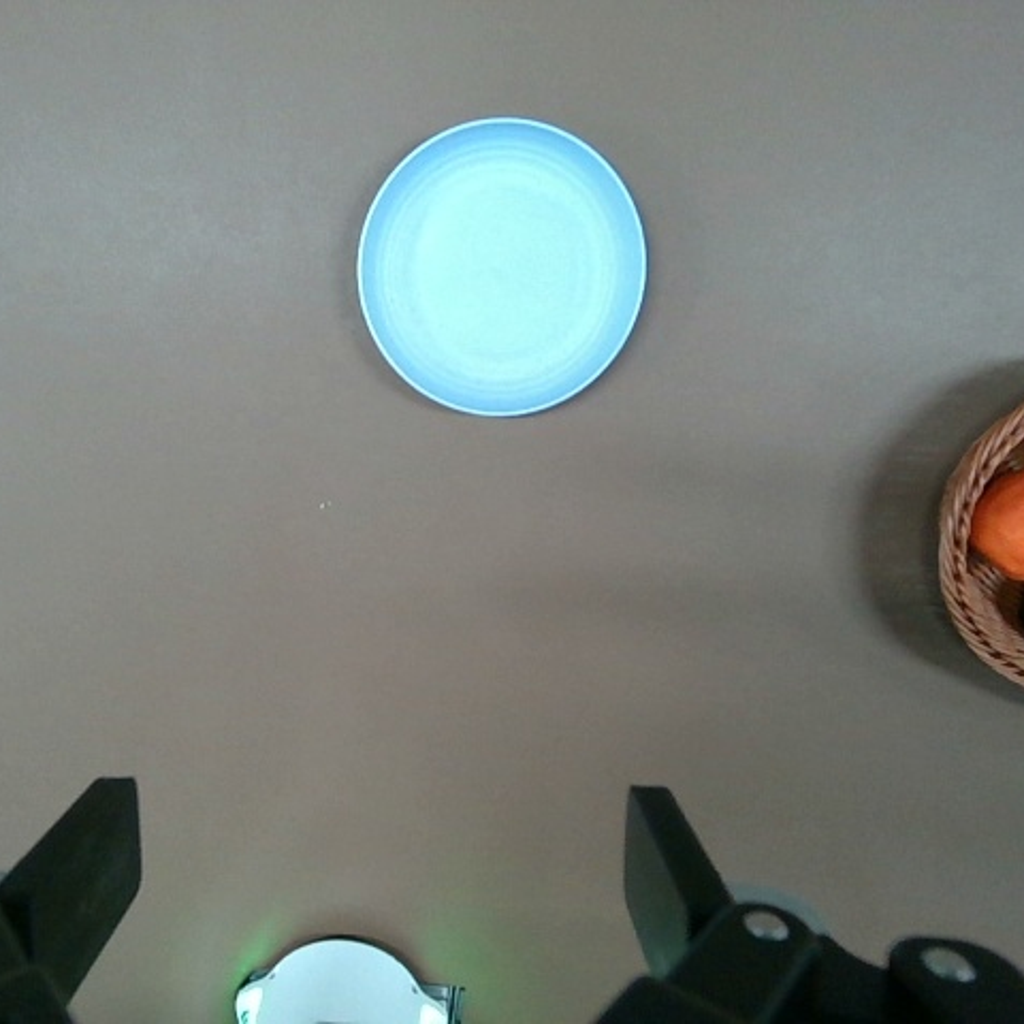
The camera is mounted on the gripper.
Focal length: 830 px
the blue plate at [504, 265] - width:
20 centimeters.
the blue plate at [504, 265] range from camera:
58 centimeters.
